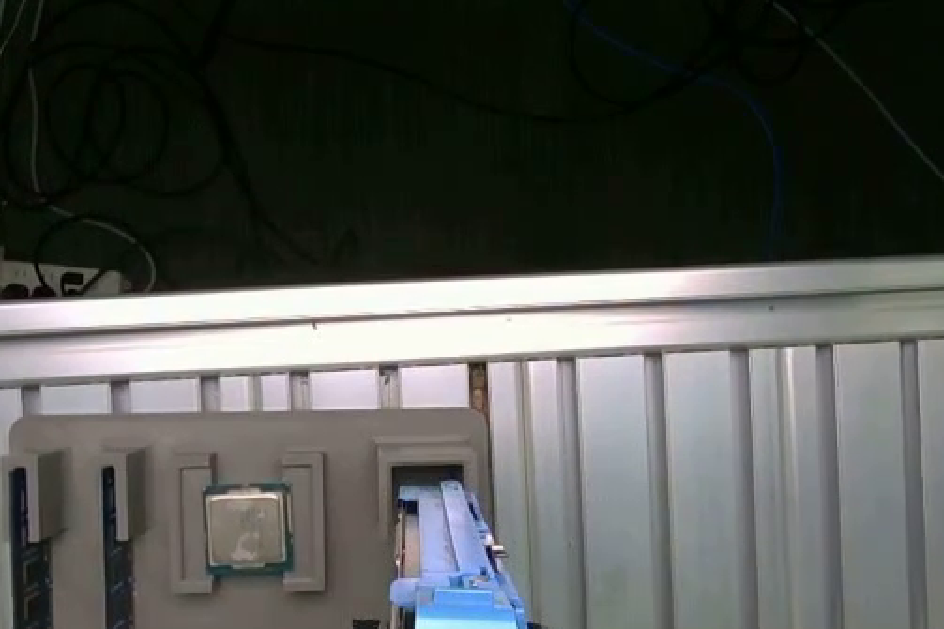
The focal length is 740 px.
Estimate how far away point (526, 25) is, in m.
1.176
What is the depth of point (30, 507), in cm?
29.9
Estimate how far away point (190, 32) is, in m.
1.159
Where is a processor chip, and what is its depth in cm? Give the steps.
Pixel: (248, 526)
Opposite edges: (246, 488), (249, 572)
Size in the image = √((249 - 246)² + (572 - 488)²) = 84 px
Real size ≈ 3.6 cm
Depth = focal length × real size / size in the image = 740 × 3.6 / 84 = 31.7 cm
